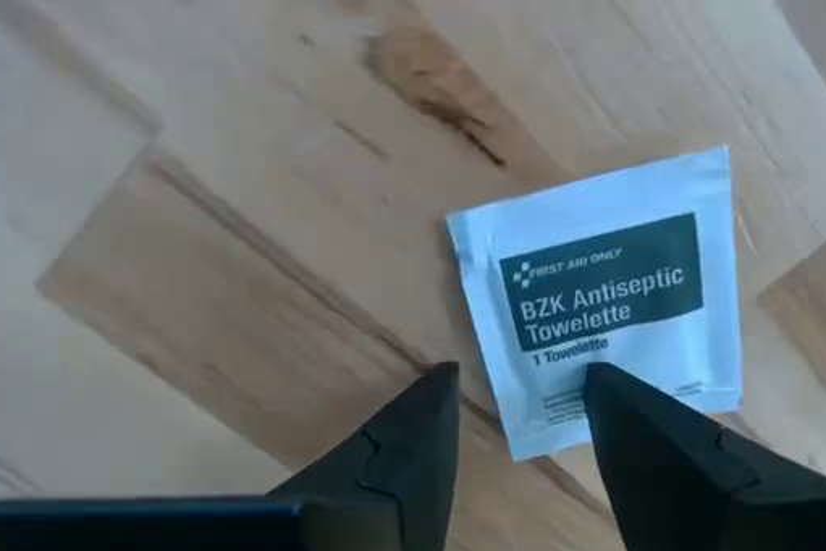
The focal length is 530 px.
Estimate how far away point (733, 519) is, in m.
0.06
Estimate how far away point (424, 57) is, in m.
0.08
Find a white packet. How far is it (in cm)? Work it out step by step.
Location: (598, 273)
Edges: (479, 336), (736, 276)
Size in pixels = √((736 − 479)² + (336 − 276)²) = 264 px
True size ≈ 5.0 cm
Depth = focal length × true size / size in pixels = 530 × 5.0 / 264 = 10.0 cm
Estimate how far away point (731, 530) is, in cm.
5.6
